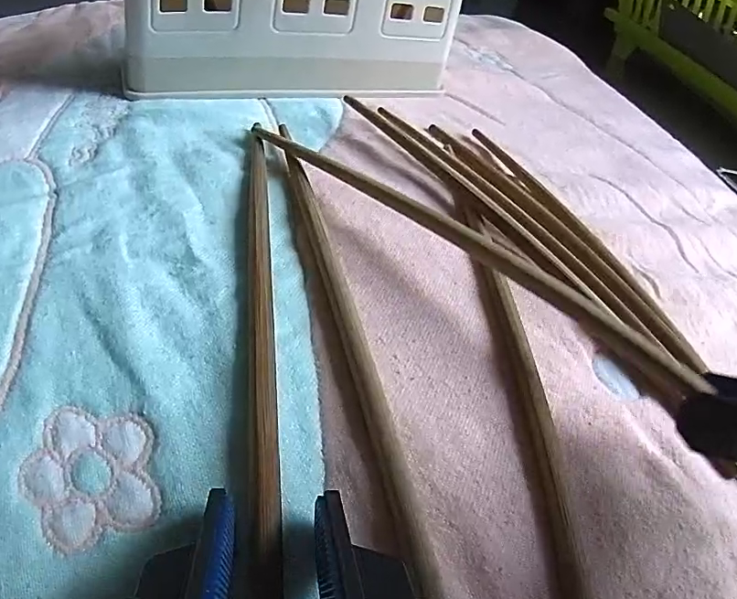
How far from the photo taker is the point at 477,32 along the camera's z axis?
50.1cm

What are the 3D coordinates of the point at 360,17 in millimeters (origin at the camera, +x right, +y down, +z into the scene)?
(1, -154, 282)

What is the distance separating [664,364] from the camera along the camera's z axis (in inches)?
5.80

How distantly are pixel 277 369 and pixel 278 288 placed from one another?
3.4 centimetres

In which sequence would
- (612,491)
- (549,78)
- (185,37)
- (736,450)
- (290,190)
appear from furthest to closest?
(549,78)
(185,37)
(290,190)
(612,491)
(736,450)

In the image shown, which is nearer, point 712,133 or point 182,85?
point 182,85

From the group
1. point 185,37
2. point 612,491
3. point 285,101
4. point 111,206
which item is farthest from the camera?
point 285,101

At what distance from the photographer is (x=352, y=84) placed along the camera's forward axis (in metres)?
0.307

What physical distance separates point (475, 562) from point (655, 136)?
40.0 centimetres

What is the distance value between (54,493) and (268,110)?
0.219m

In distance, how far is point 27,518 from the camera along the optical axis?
0.351 feet

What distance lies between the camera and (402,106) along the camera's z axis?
311 millimetres

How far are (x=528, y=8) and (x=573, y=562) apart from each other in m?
0.935

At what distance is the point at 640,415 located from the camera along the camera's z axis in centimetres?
17.5

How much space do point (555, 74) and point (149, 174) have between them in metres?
0.385

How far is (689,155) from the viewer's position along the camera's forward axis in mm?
403

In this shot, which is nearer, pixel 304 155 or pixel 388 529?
pixel 388 529

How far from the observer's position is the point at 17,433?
12.2 centimetres

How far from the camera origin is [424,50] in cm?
31.4

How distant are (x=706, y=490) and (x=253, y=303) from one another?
0.532 feet

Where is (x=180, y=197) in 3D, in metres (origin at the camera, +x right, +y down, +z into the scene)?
(-0.070, -0.040, 0.205)

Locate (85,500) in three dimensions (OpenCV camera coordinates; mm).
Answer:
(-66, 47, 115)

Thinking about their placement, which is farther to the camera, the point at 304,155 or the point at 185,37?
the point at 185,37
